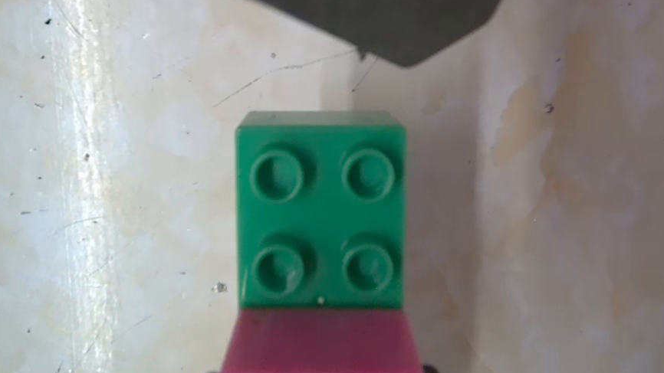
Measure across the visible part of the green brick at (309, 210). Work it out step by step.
Actual size ≈ 2.9 cm
Opposite edges: (237, 210), (405, 211)
Size in the image = sqrt((405 - 237)^2 + (211 - 210)^2) = 168 px
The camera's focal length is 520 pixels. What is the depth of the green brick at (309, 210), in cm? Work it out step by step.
Distance = focal length * actual size / size in the image = 520 * 2.9 / 168 = 9.0 cm
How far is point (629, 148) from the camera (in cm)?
17.6
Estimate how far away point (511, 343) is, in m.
0.182
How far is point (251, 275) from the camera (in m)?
0.089
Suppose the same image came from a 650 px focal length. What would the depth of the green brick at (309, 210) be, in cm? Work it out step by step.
Distance = focal length * actual size / size in the image = 650 * 2.9 / 168 = 11.2 cm
